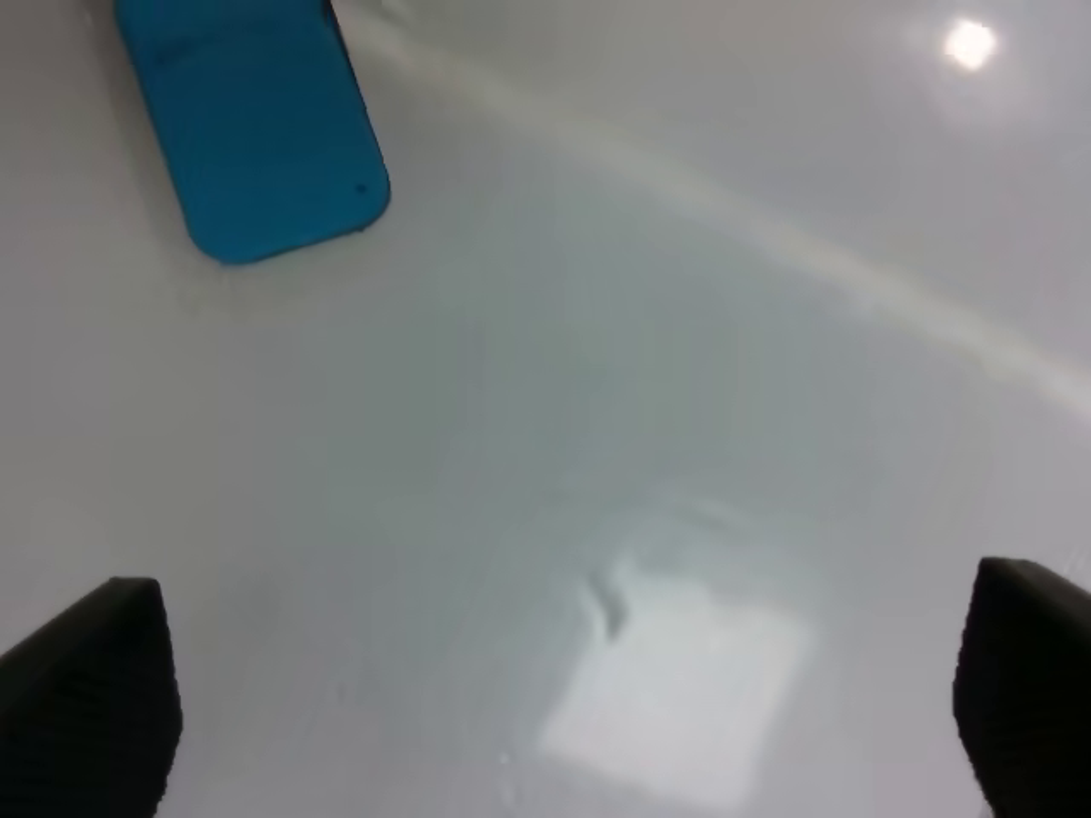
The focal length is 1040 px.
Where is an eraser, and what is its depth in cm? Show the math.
Location: (258, 125)
Edges: (159, 141), (353, 76)
Span in pixels = sqrt((353 - 159)**2 + (141 - 76)**2) = 205 px
Actual span ~ 5.3 cm
Distance = focal length * actual span / span in pixels = 1040 * 5.3 / 205 = 26.9 cm
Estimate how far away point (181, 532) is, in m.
0.301
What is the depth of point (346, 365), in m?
0.303
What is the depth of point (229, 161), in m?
0.274
